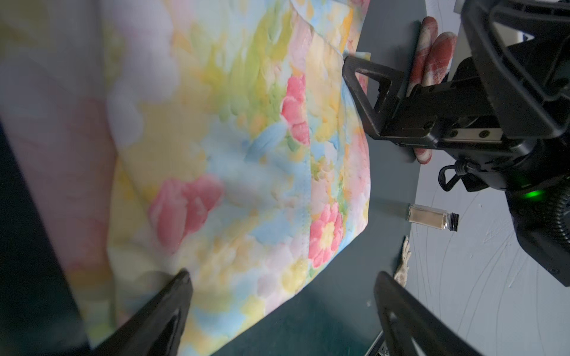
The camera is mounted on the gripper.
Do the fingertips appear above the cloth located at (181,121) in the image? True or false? false
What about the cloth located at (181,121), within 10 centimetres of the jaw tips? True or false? true
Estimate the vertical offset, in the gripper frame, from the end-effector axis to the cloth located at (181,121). up: 6.8 centimetres
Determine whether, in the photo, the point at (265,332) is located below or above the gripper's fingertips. below
